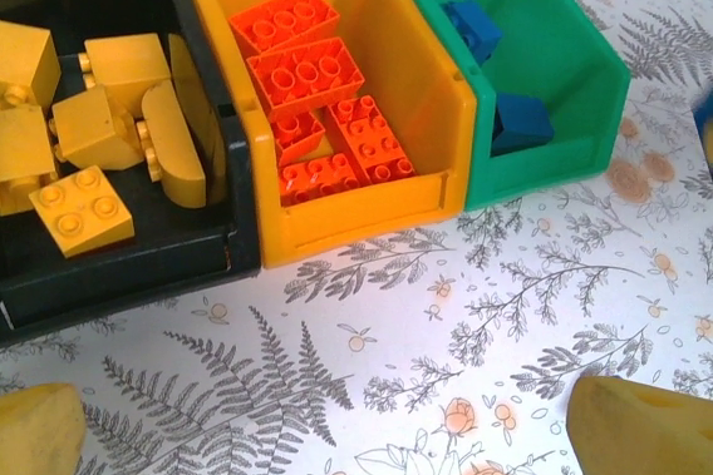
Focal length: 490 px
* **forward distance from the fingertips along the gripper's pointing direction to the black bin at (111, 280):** 10.3 cm
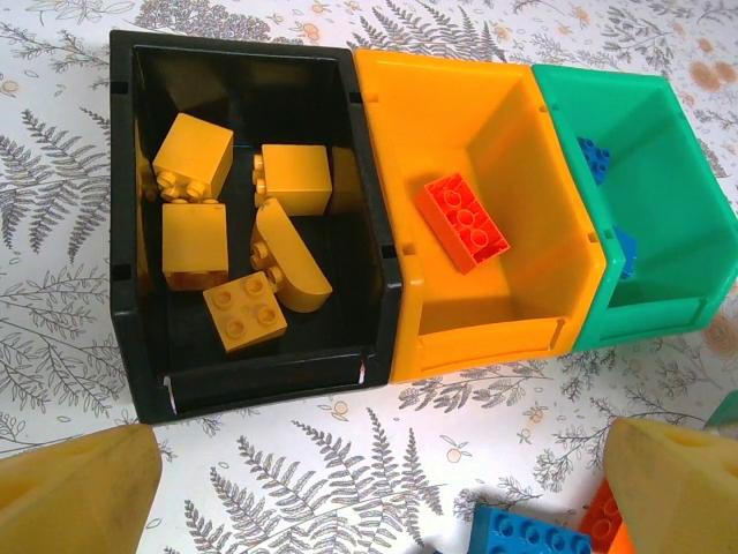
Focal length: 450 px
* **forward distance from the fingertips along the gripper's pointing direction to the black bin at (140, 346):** 7.9 cm
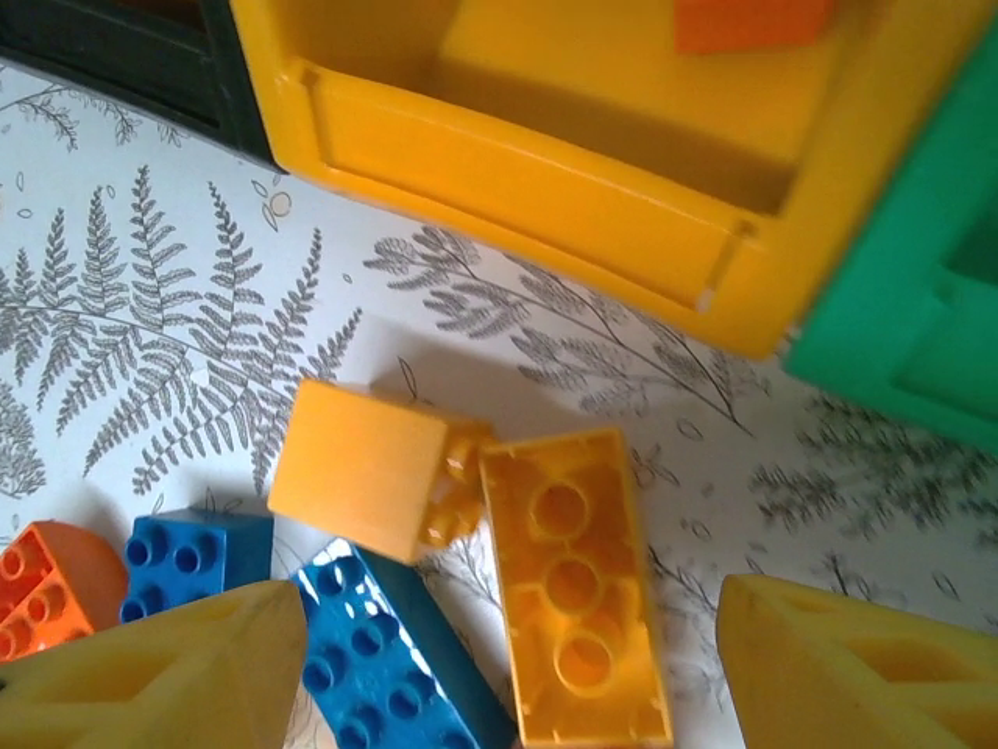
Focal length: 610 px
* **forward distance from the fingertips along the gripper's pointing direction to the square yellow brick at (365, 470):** 4.3 cm
